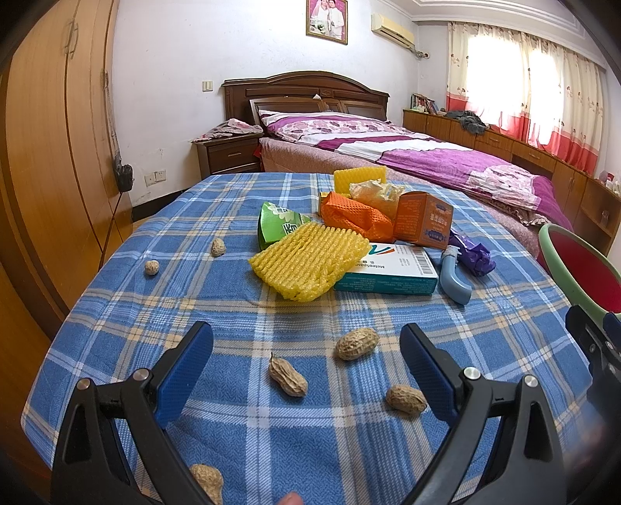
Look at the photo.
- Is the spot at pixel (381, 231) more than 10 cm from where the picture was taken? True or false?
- True.
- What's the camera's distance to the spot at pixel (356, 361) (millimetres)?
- Approximately 140 mm.
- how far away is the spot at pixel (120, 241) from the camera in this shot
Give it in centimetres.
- Maybe 91.3 cm.
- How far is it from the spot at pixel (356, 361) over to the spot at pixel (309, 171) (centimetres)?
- Straight line: 125.6 cm.
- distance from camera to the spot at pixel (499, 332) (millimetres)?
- Roughly 146 mm.
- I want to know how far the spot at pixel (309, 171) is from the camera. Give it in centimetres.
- I'd say 127.3 cm.
